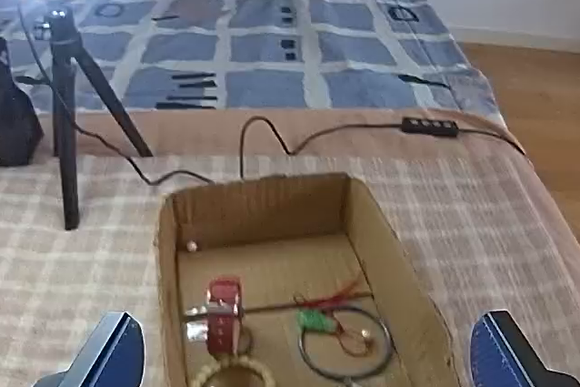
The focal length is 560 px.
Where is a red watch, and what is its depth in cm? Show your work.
Pixel: (225, 291)
Opposite edges: (223, 278), (223, 356)
Size in the image = 356 − 278 = 78 px
Actual size ≈ 5.3 cm
Depth = focal length × actual size / size in the image = 560 × 5.3 / 78 = 38.1 cm
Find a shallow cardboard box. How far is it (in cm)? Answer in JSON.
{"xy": [290, 234], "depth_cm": 49.3}
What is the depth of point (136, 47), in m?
0.875
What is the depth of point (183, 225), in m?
0.467
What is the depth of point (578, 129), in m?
1.365
